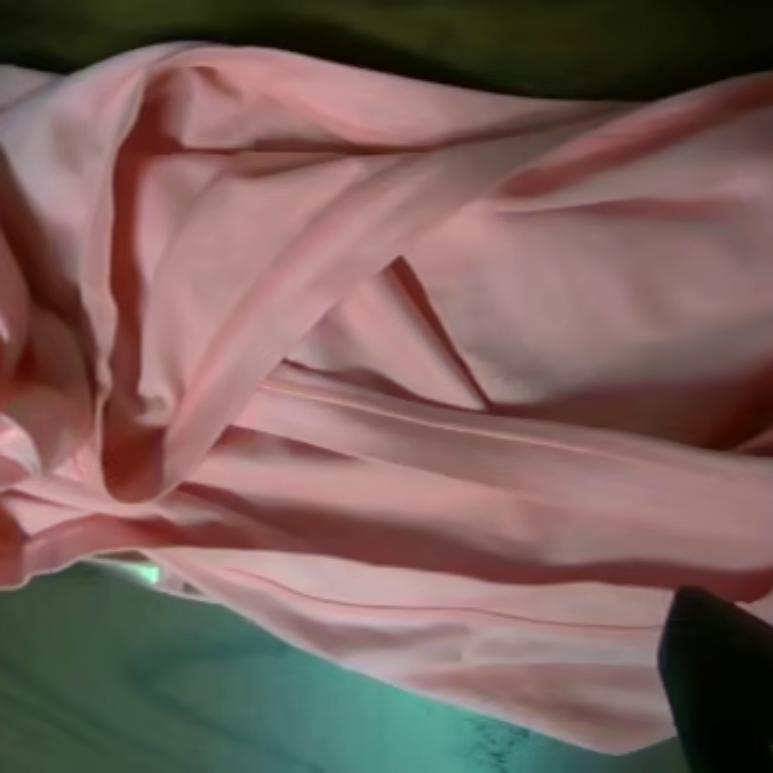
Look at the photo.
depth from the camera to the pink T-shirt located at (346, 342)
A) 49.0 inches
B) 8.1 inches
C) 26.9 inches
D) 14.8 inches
B

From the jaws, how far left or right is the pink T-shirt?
0.3 inches to the right

